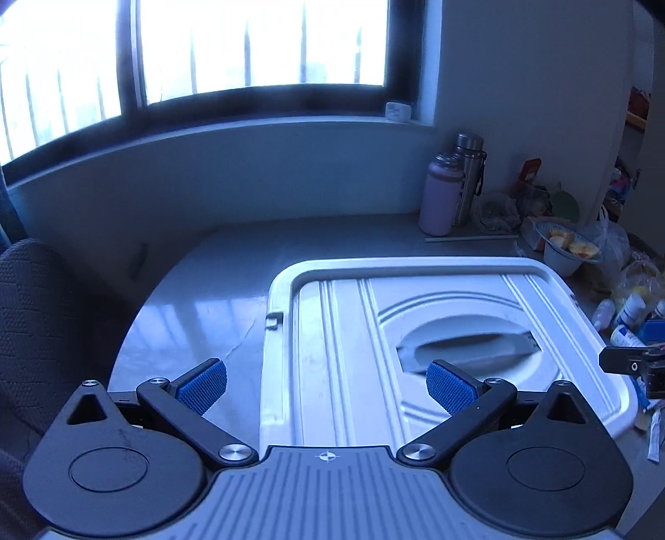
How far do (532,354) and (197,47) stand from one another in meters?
0.88

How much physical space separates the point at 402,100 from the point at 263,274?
54.4 centimetres

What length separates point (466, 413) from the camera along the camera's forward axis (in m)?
0.07

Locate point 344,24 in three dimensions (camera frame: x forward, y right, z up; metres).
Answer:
(0.568, 0.040, 0.657)

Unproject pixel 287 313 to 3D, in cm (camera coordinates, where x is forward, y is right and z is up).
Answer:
(24.0, -3.2, -2.0)

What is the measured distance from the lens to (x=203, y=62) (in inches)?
22.70

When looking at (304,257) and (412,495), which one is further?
(304,257)

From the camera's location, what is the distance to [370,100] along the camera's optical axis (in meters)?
0.67

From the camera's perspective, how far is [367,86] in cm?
65.0

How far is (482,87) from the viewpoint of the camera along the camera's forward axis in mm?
541

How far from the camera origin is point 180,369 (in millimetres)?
394

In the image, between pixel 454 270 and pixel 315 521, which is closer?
pixel 315 521

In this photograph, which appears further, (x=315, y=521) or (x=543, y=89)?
(x=543, y=89)

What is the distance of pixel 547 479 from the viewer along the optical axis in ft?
0.14

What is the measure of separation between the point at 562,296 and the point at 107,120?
94.7 centimetres

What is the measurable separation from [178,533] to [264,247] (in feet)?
2.02

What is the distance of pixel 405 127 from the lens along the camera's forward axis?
1.989 ft

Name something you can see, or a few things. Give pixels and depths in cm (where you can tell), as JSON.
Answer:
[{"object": "dark chair", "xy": [38, 332]}, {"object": "closed lid", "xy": [333, 357]}, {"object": "grey handle", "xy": [470, 345], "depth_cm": 22.0}]
